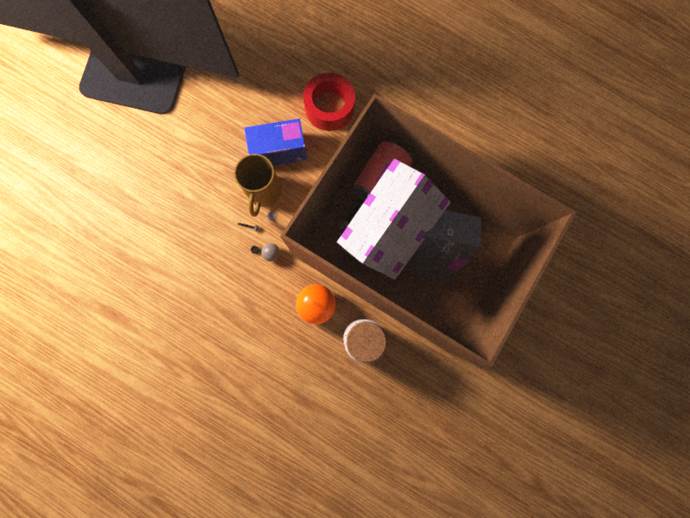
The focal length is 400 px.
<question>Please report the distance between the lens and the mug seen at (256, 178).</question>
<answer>90.1cm</answer>
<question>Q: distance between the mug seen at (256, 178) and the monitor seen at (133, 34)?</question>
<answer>35.1cm</answer>
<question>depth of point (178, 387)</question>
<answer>83.7cm</answer>
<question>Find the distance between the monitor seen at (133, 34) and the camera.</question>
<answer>77.5cm</answer>
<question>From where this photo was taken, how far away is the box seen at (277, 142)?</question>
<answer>84.3cm</answer>
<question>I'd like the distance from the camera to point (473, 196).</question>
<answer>82.9cm</answer>
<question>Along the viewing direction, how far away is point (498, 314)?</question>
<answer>72.3cm</answer>
